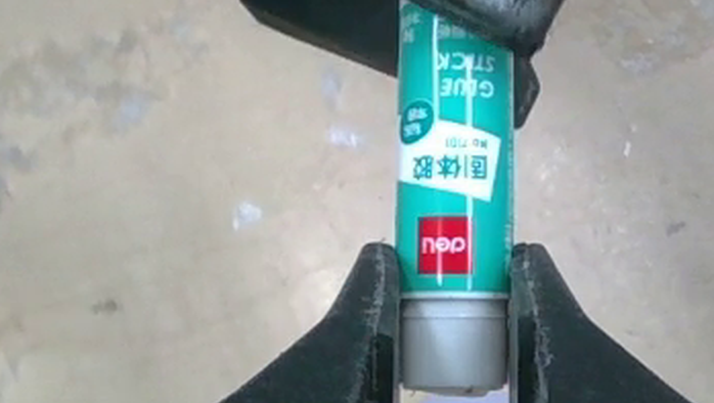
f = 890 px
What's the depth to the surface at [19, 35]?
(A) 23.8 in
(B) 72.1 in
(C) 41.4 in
A
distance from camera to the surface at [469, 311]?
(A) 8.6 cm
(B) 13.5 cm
B
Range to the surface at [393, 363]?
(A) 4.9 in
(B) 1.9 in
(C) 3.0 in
A
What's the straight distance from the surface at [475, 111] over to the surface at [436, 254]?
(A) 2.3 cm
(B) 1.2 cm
A
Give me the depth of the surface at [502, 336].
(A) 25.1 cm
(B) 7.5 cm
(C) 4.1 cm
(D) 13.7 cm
D
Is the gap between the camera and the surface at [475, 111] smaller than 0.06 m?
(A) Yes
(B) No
B
